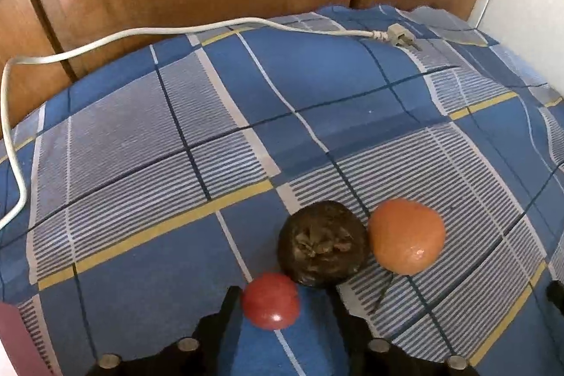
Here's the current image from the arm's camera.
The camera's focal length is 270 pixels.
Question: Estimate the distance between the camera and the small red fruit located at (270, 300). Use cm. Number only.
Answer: 10

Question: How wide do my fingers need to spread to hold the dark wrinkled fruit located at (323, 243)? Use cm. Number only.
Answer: 4

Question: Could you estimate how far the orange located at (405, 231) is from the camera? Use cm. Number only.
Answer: 11

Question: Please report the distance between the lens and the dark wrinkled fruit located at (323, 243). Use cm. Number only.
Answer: 12

